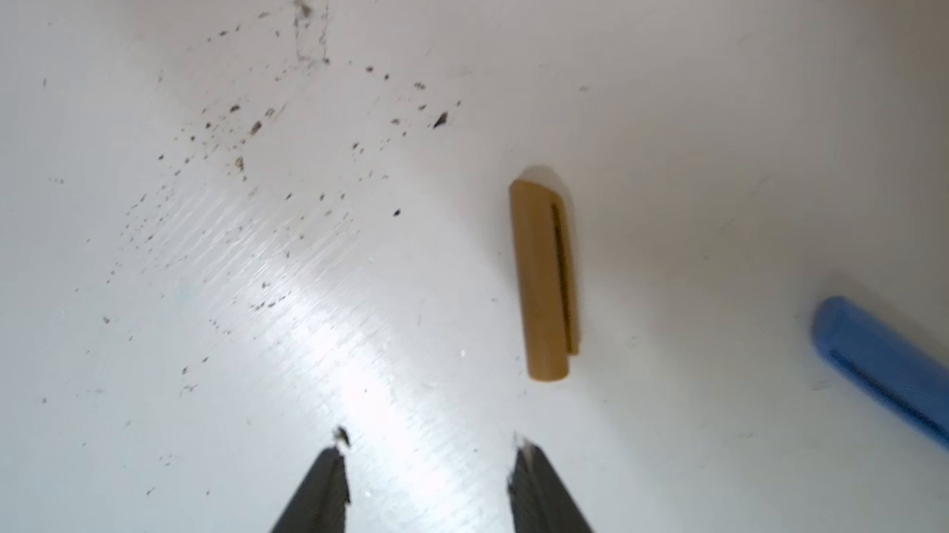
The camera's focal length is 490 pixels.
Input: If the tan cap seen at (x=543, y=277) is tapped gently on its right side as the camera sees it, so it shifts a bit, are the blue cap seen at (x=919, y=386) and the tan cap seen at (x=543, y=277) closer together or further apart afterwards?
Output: further apart
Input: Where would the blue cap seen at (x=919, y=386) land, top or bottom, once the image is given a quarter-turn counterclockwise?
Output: top
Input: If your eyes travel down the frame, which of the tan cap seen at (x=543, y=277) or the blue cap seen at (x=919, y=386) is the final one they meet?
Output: the blue cap
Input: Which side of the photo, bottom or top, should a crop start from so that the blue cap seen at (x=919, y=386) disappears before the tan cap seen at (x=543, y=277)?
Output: bottom
